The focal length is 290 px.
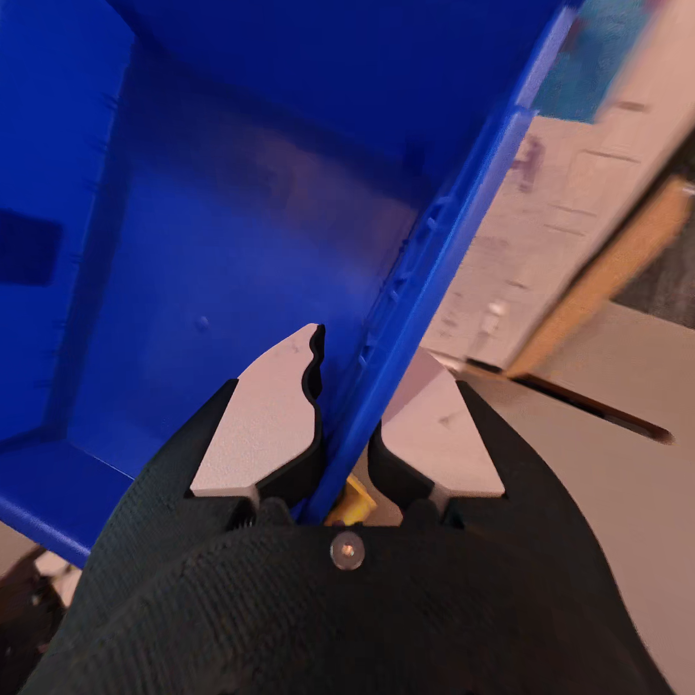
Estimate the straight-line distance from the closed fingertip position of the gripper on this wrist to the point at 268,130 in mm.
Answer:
124

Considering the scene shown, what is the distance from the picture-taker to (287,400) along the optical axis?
8.6 centimetres

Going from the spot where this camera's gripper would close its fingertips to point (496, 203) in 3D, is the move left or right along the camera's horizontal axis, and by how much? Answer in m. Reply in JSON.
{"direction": "right", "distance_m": 0.114}

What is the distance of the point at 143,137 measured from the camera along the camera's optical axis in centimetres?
17.4

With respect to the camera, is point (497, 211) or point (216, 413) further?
point (497, 211)

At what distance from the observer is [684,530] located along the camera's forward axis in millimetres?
363

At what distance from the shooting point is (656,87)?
0.159 meters

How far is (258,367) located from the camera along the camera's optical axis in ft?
0.328

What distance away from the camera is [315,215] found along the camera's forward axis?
168 mm

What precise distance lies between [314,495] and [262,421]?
29 mm

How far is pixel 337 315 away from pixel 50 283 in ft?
0.579

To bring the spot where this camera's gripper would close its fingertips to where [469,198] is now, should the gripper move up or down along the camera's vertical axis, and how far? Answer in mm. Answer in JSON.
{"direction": "up", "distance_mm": 27}

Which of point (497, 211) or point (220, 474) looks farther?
point (497, 211)

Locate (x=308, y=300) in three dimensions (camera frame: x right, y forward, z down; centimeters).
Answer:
(-2.3, 17.6, -2.8)

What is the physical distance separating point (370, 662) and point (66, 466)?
10.13 inches

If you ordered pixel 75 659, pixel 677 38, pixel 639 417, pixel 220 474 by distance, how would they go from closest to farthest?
pixel 75 659
pixel 220 474
pixel 677 38
pixel 639 417

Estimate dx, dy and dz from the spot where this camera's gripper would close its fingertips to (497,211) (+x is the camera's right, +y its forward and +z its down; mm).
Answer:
(116, 82, -98)

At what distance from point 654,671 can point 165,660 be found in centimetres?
6.7

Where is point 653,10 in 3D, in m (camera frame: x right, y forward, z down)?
(0.151, 0.144, -0.167)

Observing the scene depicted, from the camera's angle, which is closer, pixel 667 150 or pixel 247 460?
pixel 247 460

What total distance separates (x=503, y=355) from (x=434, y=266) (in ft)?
0.935

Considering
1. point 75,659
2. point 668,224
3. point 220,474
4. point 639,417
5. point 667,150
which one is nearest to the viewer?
point 75,659

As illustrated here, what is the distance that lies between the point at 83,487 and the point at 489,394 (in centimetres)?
45.1

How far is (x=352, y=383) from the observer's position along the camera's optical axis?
11.4cm

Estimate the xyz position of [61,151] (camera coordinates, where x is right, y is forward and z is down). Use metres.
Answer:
(-0.154, 0.157, -0.105)

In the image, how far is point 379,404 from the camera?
7.7 centimetres

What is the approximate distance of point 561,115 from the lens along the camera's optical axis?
0.587 feet
